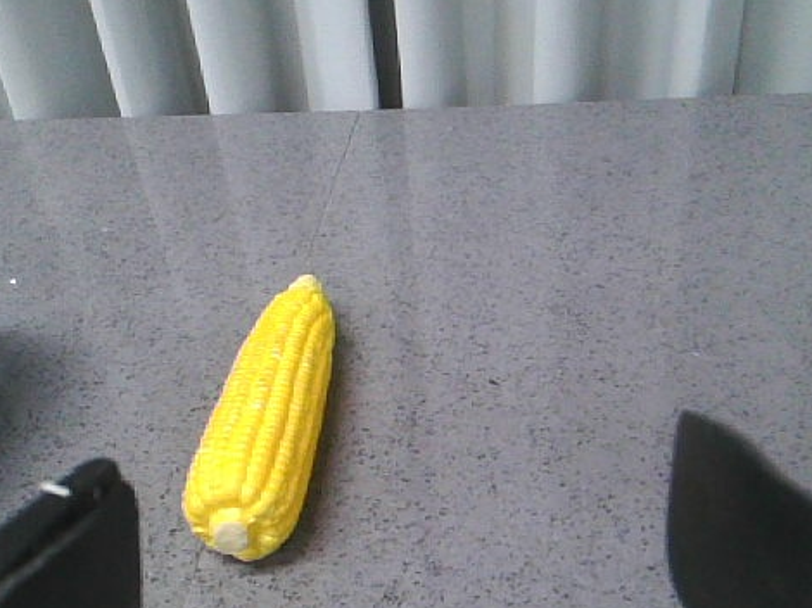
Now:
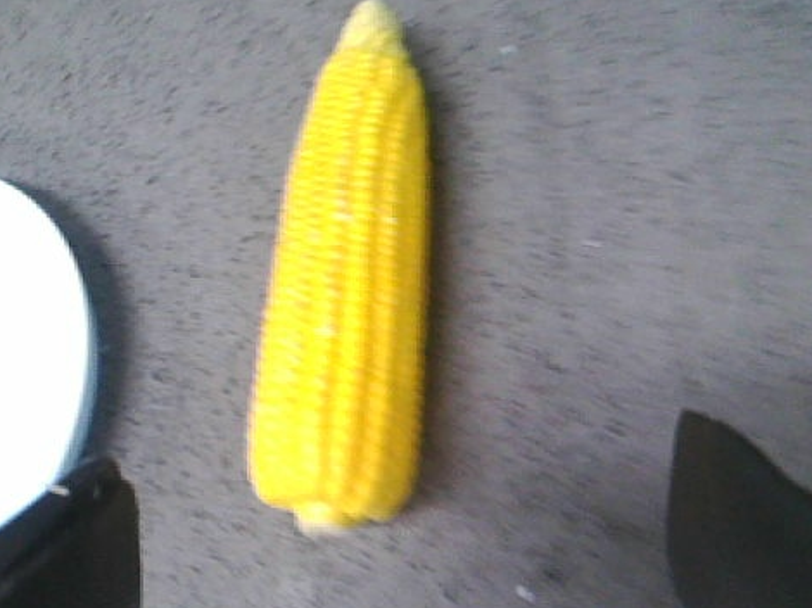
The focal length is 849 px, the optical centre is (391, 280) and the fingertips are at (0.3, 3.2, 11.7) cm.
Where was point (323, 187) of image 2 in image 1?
[265, 342]
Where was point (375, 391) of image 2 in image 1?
[283, 444]
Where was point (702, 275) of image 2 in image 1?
[504, 431]
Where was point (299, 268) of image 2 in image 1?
[242, 380]
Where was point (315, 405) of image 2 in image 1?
[242, 440]
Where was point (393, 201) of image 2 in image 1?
[310, 357]
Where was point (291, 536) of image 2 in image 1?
[196, 584]
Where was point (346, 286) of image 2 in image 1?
[273, 388]
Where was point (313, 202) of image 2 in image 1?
[257, 349]
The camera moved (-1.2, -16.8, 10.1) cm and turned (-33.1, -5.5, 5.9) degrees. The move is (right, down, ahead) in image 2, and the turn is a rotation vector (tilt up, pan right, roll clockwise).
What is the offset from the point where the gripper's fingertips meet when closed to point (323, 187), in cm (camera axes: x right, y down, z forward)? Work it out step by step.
In image 1: (265, 342)
Lens distortion: small
Corrected for the turn = (265, 342) rotated by (33.1, 5.5, -5.9) degrees = (318, -176)
Parallax in y = -176 - 187 = -363 px
Pixels from centre = -176 - 280 = -456 px
Depth = (focal length * move down - pixels from centre * move ahead) / parallax = (849 * (-16.8) - (-456) * 10.1) / (-363) = (-14263.2 - (-4605.6)) / (-363) = -9657.6 / (-363) = 26.6 cm
Right of the camera = (x - centre x) * depth / focal length = (323 - 391) * 26.6 / 849 = -2.1 cm
Down from the camera = (y - centre y) * depth / focal length = (187 - 280) * 26.6 / 849 = -2.9 cm
Offset = (right, down, depth) - fingertips = (-2.1, -2.9, 26.6) - (0.3, 3.2, 11.7) = (-2.4, -6.1, 14.9) cm
Between the fingers? no
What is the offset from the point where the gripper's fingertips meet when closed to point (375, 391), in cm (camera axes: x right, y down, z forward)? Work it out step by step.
In image 1: (283, 444)
Lens distortion: small
Corrected for the turn = (283, 444) rotated by (33.1, 5.5, -5.9) degrees = (355, -58)
Parallax in y = -58 - 391 = -449 px
Pixels from centre = -58 - 280 = -338 px
Depth = (focal length * move down - pixels from centre * move ahead) / parallax = (849 * (-16.8) - (-338) * 10.1) / (-449) = (-14263.2 - (-3413.8)) / (-449) = -10849.4 / (-449) = 24.2 cm
Right of the camera = (x - centre x) * depth / focal length = (375 - 391) * 24.2 / 849 = -0.5 cm
Down from the camera = (y - centre y) * depth / focal length = (391 - 280) * 24.2 / 849 = 3.2 cm
Offset = (right, down, depth) - fingertips = (-0.5, 3.2, 24.2) - (0.3, 3.2, 11.7) = (-0.8, 0.0, 12.5) cm
Between the fingers? no
